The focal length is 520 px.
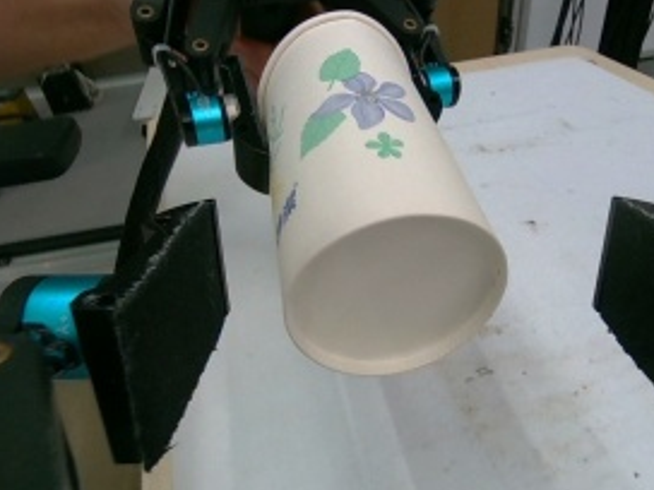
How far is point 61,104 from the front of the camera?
82.24 inches

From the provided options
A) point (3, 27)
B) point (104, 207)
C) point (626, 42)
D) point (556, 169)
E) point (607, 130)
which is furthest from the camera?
point (104, 207)

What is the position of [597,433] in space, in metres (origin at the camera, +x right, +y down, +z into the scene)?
(0.128, 0.089, 0.234)

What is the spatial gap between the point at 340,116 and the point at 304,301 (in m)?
0.048

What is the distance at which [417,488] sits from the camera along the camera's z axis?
225 millimetres

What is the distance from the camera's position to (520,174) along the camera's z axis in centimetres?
42.7

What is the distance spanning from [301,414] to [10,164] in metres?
0.308

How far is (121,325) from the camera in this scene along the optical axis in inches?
2.72

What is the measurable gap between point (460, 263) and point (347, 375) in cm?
17.6

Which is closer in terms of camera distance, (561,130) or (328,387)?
(328,387)

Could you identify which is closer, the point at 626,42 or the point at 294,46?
the point at 294,46

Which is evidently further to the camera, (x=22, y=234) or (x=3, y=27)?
(x=22, y=234)

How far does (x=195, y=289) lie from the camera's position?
9.0 centimetres

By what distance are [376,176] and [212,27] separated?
9.3 cm

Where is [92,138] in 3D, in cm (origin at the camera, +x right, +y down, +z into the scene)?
(-90.0, -41.3, 210.7)

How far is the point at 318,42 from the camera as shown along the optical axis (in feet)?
0.511

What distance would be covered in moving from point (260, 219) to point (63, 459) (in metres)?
0.362

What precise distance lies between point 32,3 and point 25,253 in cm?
139.8

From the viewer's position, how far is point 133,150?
1978mm

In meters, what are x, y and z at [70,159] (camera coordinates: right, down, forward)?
(-0.209, -0.070, 0.448)

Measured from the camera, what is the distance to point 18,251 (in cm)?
151.2

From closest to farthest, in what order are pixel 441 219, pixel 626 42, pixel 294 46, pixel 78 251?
pixel 441 219 → pixel 294 46 → pixel 626 42 → pixel 78 251

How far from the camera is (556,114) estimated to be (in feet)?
1.678
